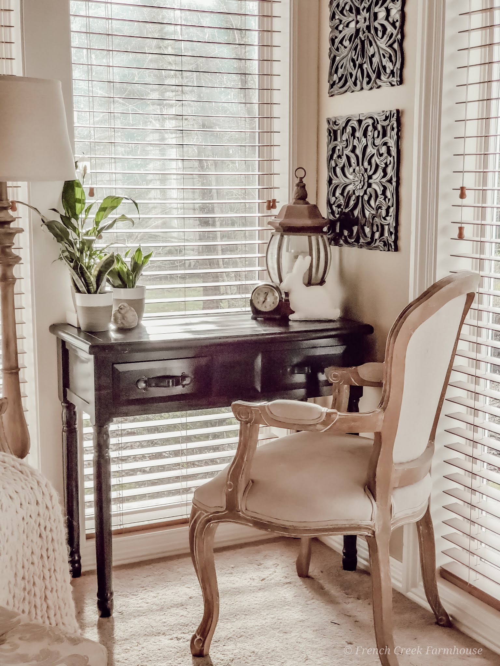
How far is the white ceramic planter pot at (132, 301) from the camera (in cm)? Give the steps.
Edge pixels: (136, 286), (136, 324)
Actual span ≈ 12.5 cm
Apparent span = 324 − 286 = 38 px
Focal length ≈ 730 px
Depth = focal length × actual span ÷ apparent span = 730 × 12.5 ÷ 38 = 240.1 cm
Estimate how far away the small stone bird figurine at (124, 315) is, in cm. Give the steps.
Edge pixels: (111, 318), (137, 318)
Actual span ≈ 8.2 cm
Apparent span = 137 − 111 = 26 px
Depth = focal length × actual span ÷ apparent span = 730 × 8.2 ÷ 26 = 230.2 cm
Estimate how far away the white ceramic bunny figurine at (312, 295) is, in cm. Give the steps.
Edge pixels: (299, 255), (335, 319)
Actual span ≈ 24.7 cm
Apparent span = √((335 − 299)² + (319 − 255)²) = 73 px
Depth = focal length × actual span ÷ apparent span = 730 × 24.7 ÷ 73 = 247.0 cm
